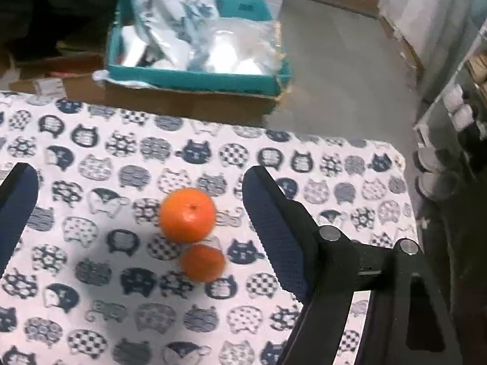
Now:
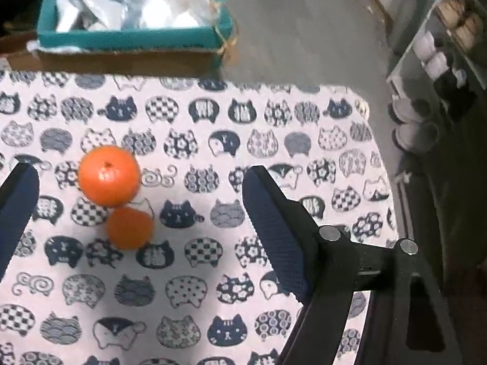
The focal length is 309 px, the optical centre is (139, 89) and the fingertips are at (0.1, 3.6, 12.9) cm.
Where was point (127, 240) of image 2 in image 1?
[198, 273]
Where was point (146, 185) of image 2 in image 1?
[216, 224]
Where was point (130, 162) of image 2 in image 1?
[209, 205]
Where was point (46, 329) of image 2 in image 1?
[117, 352]
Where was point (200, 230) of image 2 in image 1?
[260, 266]
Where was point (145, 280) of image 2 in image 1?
[211, 310]
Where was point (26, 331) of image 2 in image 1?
[98, 355]
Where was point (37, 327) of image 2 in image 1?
[109, 350]
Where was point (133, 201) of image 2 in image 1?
[205, 239]
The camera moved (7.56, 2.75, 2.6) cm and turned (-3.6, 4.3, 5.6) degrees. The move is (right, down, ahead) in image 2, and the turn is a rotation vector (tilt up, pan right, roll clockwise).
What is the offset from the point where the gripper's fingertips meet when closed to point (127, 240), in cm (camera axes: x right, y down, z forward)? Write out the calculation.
Match in image 1: (198, 273)
Lens distortion: too large to triangulate
Estimated depth ≈ 27.0 cm
Right of the camera ≈ -1.1 cm
Down from the camera ≈ 14.4 cm
From the fingertips = (right, down, depth) − fingertips = (-1.1, 14.4, 27.0) − (0.1, 3.6, 12.9) = (-1.2, 10.8, 14.1) cm
Is that point where the fingertips would close? no
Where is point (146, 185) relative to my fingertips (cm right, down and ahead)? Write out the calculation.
Match in image 1: (216, 224)
Lens distortion: too large to triangulate
Estimated depth ≈ 33.8 cm
Right of the camera ≈ 0.9 cm
Down from the camera ≈ 10.9 cm
From the fingertips = (right, down, depth) − fingertips = (0.9, 10.9, 33.8) − (0.1, 3.6, 12.9) = (0.8, 7.3, 20.9) cm
Is that point where the fingertips would close? no
